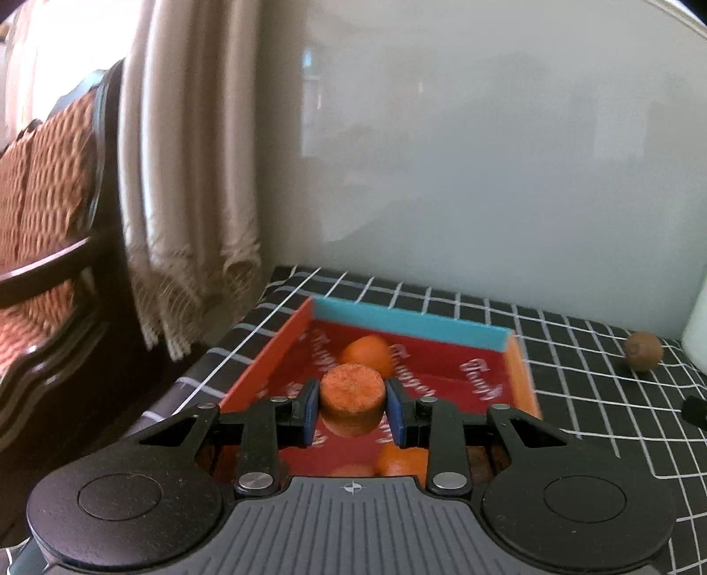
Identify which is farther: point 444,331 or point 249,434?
point 444,331

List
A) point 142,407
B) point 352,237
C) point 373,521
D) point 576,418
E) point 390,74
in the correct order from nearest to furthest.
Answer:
point 373,521 → point 576,418 → point 390,74 → point 352,237 → point 142,407

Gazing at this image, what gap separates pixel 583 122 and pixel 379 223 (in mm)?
323

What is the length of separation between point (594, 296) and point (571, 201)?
0.456ft

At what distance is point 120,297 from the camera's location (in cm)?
47.7

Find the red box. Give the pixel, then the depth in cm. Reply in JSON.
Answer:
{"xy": [274, 358], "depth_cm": 21.3}

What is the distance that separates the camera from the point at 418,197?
1.371 ft

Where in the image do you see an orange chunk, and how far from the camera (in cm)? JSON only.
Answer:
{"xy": [352, 397], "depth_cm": 12.8}

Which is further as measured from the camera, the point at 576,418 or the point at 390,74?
the point at 390,74

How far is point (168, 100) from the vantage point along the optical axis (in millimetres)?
315

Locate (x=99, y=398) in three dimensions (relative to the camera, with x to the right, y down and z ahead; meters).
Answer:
(-0.471, 0.170, 0.460)

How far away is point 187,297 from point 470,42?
0.525 metres

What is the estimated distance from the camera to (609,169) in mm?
310

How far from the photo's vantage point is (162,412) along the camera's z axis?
20.5 cm

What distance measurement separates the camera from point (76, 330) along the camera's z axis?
433mm

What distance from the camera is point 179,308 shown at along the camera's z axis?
1.413 ft

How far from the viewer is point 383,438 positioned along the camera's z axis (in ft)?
0.673

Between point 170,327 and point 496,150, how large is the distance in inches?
20.11

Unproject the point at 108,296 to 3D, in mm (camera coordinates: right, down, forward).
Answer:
(-426, -17, 459)
